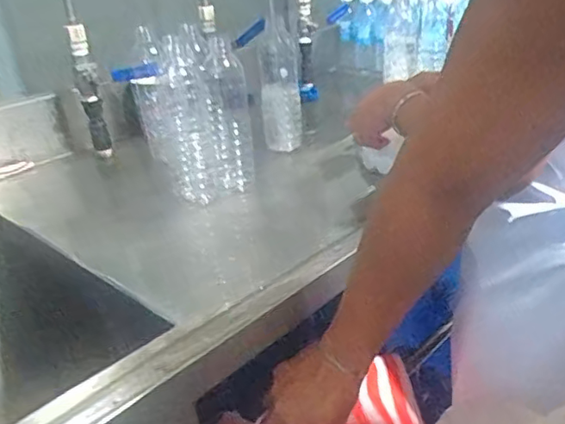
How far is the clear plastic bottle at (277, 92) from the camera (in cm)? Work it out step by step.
Edge pixels: (274, 16), (288, 152)
Physical size ≈ 22.8 cm
Apparent size = √((288 - 274)² + (152 - 16)²) = 137 px
Focal length ≈ 580 px
Depth = focal length × physical size / apparent size = 580 × 22.8 / 137 = 96.5 cm
